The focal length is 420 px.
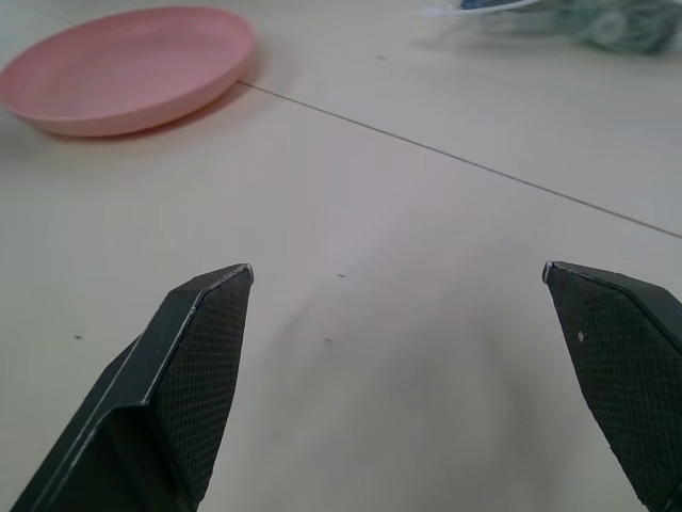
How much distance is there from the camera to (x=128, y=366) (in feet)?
0.20

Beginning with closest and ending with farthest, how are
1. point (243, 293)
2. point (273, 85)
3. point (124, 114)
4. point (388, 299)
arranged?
point (243, 293) < point (388, 299) < point (124, 114) < point (273, 85)

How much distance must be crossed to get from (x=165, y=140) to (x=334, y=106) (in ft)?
0.39

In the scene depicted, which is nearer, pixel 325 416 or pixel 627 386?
pixel 627 386

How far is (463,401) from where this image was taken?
0.463ft

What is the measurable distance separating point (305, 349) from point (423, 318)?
0.05 m

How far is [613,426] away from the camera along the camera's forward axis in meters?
0.08

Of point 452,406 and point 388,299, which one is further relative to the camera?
point 388,299

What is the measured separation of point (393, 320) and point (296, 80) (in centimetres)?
23.7

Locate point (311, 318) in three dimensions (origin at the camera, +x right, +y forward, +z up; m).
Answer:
(-0.010, 0.176, -0.026)

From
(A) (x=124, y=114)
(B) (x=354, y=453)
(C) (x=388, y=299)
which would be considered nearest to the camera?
(B) (x=354, y=453)

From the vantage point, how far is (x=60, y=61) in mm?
366

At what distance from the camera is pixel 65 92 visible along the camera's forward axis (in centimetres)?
33.3

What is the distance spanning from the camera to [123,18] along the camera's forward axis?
383 mm

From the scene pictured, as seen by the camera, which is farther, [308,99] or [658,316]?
[308,99]

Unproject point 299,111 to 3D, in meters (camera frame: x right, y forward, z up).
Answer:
(-0.025, 0.301, 0.103)

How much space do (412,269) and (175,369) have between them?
0.463 ft

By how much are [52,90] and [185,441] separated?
0.38 meters

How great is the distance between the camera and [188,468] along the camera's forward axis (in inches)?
2.55

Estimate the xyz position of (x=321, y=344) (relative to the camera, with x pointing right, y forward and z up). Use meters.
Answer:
(-0.006, 0.167, -0.035)

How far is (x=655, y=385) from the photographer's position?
65mm

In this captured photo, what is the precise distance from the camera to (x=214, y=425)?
0.07 meters

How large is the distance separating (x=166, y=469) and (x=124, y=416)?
0.01 meters
